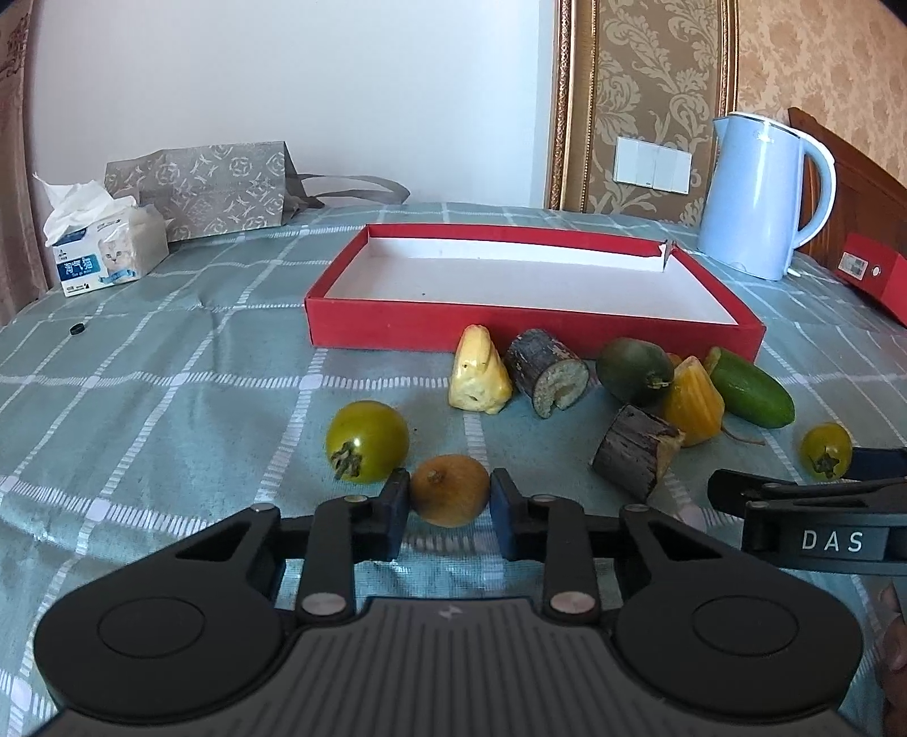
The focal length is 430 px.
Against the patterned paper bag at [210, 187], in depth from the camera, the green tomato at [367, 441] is closer.
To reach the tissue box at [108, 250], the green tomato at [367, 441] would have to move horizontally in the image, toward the left.
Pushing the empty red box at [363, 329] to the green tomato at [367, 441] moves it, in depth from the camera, closer
